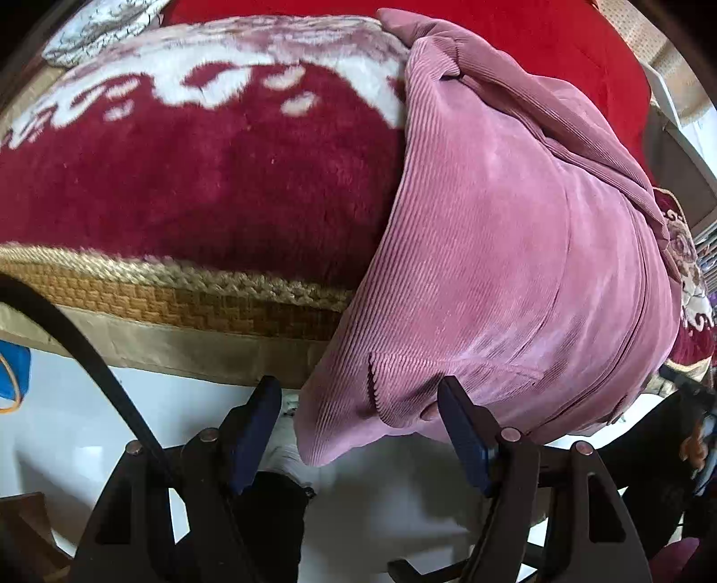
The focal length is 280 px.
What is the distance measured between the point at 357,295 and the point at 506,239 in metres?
0.062

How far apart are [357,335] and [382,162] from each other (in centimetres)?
6.2

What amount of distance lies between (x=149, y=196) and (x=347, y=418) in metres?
0.129

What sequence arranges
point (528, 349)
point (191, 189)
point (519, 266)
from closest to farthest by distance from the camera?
1. point (191, 189)
2. point (519, 266)
3. point (528, 349)

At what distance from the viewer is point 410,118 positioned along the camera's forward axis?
0.079m

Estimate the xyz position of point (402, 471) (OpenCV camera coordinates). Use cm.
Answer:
(8.4, 30.3, 44.4)

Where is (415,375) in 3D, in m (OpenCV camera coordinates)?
(0.025, 0.028, 0.113)

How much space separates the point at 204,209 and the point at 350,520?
0.518 metres

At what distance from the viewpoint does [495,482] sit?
5.7cm

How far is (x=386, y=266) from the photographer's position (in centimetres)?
8.9

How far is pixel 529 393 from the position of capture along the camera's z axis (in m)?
0.154

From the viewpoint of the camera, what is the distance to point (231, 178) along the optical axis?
8.0cm

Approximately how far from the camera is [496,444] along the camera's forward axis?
0.223 feet

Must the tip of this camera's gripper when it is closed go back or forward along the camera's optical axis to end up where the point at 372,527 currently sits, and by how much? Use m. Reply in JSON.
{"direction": "forward", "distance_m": 0.261}

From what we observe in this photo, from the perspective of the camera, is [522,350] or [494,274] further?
[522,350]

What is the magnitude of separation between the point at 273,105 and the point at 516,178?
104 mm

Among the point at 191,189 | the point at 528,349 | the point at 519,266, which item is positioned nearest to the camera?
the point at 191,189

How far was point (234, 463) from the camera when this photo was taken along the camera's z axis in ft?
0.205

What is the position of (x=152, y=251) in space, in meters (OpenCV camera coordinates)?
(-0.079, -0.022, 0.083)

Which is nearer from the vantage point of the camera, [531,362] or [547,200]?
[547,200]

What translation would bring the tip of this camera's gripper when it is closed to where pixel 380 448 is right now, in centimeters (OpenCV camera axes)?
(4.2, 21.8, 32.1)

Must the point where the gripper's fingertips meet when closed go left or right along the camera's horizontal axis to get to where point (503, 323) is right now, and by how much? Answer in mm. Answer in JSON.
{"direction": "right", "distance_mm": 64}

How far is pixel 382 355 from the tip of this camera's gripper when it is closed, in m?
0.032

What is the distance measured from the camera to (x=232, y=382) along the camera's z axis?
0.150 meters

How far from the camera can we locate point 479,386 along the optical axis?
0.137 metres

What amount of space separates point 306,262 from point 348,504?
47.4 cm

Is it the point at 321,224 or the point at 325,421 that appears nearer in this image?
the point at 321,224
